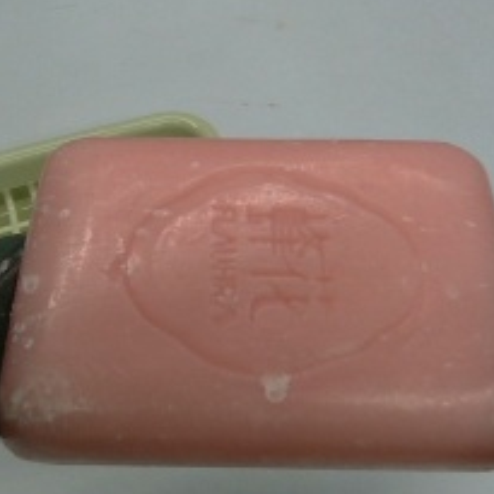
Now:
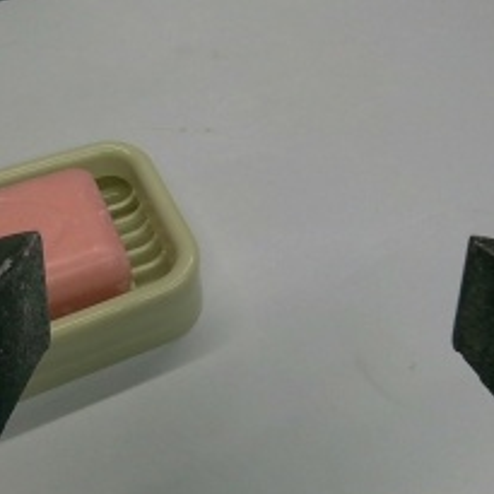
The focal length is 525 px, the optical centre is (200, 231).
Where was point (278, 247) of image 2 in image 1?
hidden
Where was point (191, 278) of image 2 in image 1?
hidden
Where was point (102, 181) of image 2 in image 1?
hidden
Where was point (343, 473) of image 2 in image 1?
[415, 479]
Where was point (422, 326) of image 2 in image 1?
out of view
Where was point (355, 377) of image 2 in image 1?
hidden
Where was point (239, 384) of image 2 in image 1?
hidden
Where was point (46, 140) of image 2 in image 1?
[103, 108]
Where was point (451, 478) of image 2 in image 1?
out of view
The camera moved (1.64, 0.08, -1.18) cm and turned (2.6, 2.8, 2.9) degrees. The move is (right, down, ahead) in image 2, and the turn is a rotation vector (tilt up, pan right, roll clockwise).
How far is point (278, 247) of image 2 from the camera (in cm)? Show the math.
In image 1: hidden, so can't triangulate
Estimated depth ~ 23.5 cm
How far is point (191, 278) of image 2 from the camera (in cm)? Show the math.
In image 1: hidden, so can't triangulate
Estimated depth ~ 19.1 cm
